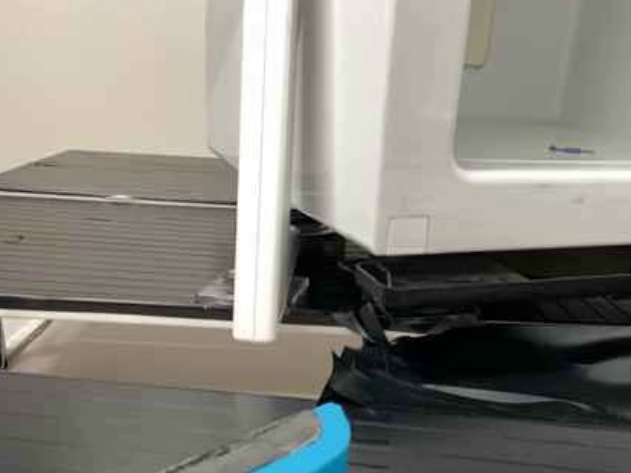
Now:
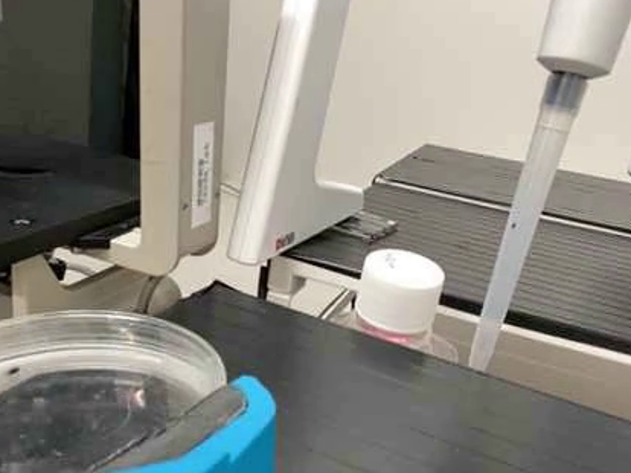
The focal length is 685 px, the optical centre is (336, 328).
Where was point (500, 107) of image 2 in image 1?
[168, 107]
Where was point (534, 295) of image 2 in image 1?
[51, 275]
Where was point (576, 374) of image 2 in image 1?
[79, 344]
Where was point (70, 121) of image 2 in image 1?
out of view
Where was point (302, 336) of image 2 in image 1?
out of view
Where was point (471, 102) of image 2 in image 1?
[139, 106]
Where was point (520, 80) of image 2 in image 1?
[179, 78]
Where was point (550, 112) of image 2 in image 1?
out of view
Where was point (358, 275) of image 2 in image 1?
out of view
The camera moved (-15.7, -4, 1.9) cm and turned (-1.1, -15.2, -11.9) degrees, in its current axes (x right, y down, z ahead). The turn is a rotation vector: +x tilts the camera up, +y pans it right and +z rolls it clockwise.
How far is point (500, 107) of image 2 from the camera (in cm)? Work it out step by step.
Match in image 1: (168, 107)
Lens distortion: small
Corrected for the turn = (168, 107) rotated by (1.1, 15.2, 11.9) degrees = (401, 86)
Disparity in x = 401 - 500 = -99 px
Pixels from centre = 401 - 336 = 65 px
Depth = (focal length * move right - pixels from centre * move ahead) / disparity = (685 * (-15.7) - 65 * 1.9) / (-99) = (-10754.5 - 123.5) / (-99) = -10878 / (-99) = 109.9 cm
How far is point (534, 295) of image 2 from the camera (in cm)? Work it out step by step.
Match in image 1: (51, 275)
Lens distortion: small
Corrected for the turn = (51, 275) rotated by (1.1, 15.2, 11.9) degrees = (262, 230)
Disparity in x = 262 - 534 = -272 px
Pixels from centre = 262 - 336 = -74 px
Depth = (focal length * move right - pixels from centre * move ahead) / disparity = (685 * (-15.7) - (-74) * 1.9) / (-272) = (-10754.5 - (-140.6)) / (-272) = -10613.9 / (-272) = 39.0 cm
